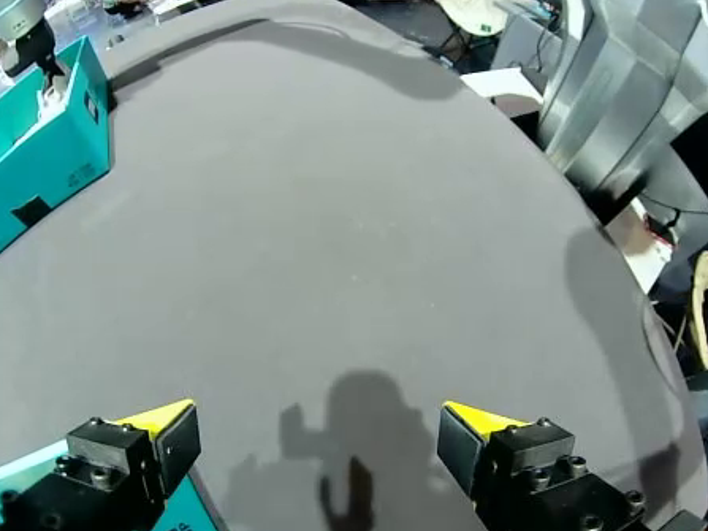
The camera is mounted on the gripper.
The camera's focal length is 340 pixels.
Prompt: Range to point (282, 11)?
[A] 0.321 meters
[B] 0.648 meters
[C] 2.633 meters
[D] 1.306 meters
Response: B

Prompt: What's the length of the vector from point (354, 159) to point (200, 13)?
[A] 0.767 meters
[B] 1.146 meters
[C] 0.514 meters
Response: A

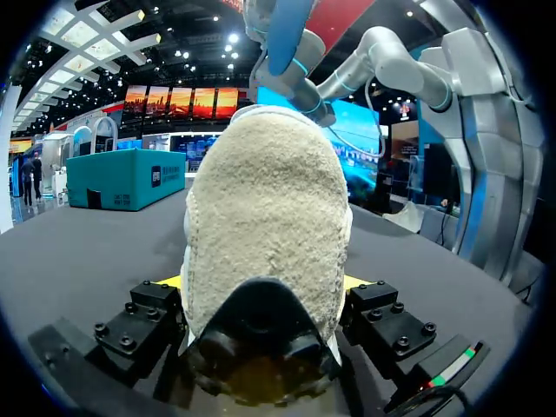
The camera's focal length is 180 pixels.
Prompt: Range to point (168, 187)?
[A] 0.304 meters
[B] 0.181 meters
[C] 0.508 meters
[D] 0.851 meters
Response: C

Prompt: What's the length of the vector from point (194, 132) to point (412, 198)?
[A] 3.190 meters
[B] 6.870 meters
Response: B

